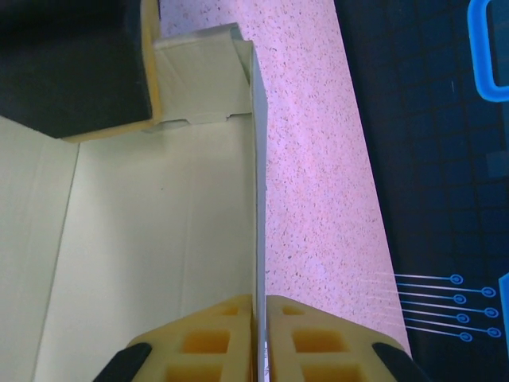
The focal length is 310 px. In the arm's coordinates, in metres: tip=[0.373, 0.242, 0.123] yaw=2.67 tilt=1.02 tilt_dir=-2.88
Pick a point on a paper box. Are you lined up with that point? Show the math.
Paper box: at (131, 231)
Where the gripper would land if lowered straight down: (164, 292)
Error right in the image ≈ -0.006 m
Error up in the image ≈ 0.025 m
Image right, in the arm's axes = (cos(yaw), sin(yaw)) = (cos(2.67), sin(2.67)) = (-0.891, 0.454)
Image up, in the arm's axes = (-sin(yaw), cos(yaw)) = (-0.454, -0.891)
Move = error right · image right + error up · image up = -0.006 · (-0.891, 0.454) + 0.025 · (-0.454, -0.891) = (-0.006, -0.025) m
Target = tip + move = (0.373, 0.242) + (-0.006, -0.025) = (0.367, 0.217) m
Length of the move = √((-0.006)² + (-0.025)²) = 0.026 m
Lined up (within 0.02 m)? 0.026 ≥ 0.02, so no
